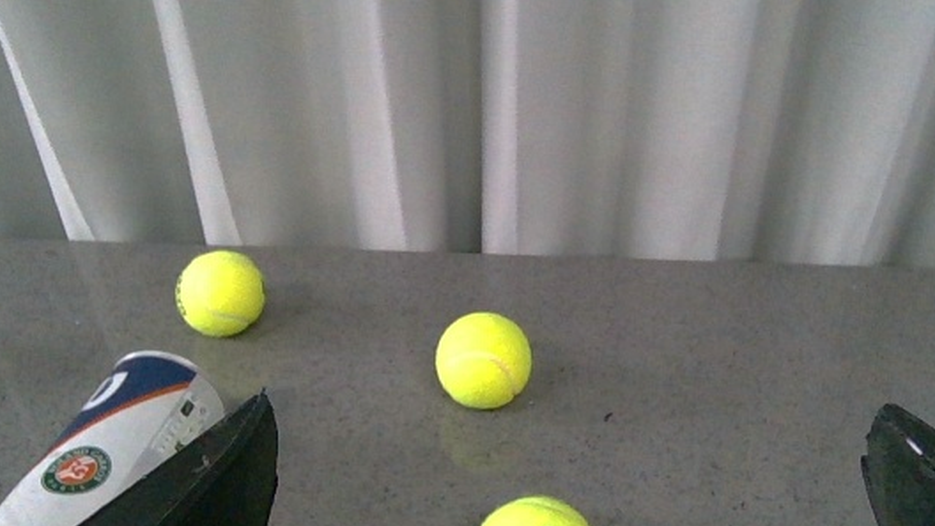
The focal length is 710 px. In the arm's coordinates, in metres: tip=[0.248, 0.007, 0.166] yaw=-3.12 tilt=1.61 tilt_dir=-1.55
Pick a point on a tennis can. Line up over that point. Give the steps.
Tennis can: pixel (84, 475)
Where the gripper would land: below the picture
Offset right in the picture ≈ -0.229 m
Offset up in the picture ≈ 0.188 m
Picture right, in the arm's axes = (cos(yaw), sin(yaw)) = (cos(-3.12), sin(-3.12)) = (-1.000, -0.022)
Picture up, in the arm's axes = (-sin(yaw), cos(yaw)) = (0.022, -1.000)
Move = offset right * picture right + offset up * picture up = -0.229 * (-1.000, -0.022) + 0.188 * (0.022, -1.000) = (0.233, -0.183) m
Target = tip + move = (0.248, 0.007) + (0.233, -0.183) = (0.481, -0.176) m
Length of the move = sqrt(0.233^2 + (-0.183)^2) = 0.296 m
Already lined up (within 0.02 m)? 0.296 >= 0.02, so no
